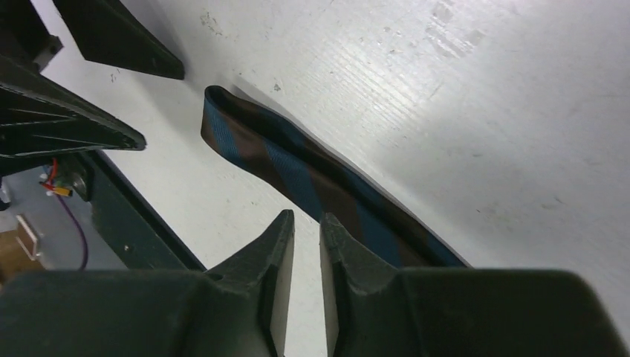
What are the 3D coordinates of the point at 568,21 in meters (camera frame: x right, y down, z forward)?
(0.094, -0.058, 0.117)

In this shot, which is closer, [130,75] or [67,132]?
[67,132]

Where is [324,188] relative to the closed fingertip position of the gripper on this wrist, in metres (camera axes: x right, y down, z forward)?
(0.010, -0.012, 0.041)

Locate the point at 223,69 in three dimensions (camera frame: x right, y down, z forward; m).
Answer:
(-0.061, -0.075, 0.221)

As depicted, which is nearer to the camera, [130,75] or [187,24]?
[187,24]

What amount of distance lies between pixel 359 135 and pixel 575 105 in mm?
95

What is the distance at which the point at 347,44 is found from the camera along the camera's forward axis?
0.166 metres

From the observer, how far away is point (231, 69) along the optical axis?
8.52 inches

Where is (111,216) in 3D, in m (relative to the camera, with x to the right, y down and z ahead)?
(-0.266, 0.051, 0.424)

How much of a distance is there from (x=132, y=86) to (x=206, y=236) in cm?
15.4

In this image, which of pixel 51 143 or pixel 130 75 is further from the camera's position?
pixel 130 75

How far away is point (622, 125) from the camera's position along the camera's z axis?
4.71 inches

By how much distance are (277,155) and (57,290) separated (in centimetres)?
16.5

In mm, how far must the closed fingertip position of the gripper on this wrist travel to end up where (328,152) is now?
60

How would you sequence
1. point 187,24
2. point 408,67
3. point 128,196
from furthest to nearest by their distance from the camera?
point 128,196 → point 187,24 → point 408,67

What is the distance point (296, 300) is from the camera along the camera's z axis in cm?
27.0

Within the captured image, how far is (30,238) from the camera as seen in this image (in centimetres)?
73.7

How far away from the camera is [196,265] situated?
0.350 metres

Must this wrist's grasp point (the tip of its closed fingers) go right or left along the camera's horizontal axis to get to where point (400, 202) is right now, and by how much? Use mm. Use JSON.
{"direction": "right", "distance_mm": 53}

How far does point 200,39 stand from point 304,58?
0.286 feet

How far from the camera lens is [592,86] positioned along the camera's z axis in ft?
0.394

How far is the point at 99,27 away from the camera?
0.211m

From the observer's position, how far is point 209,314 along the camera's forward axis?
4.0 cm

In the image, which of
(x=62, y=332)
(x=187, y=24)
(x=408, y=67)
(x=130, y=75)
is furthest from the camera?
(x=130, y=75)

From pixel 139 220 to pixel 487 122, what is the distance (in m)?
0.384

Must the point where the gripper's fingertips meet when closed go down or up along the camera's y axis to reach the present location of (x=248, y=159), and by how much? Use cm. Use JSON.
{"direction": "up", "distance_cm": 3.0}

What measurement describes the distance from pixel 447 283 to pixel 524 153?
13.5cm
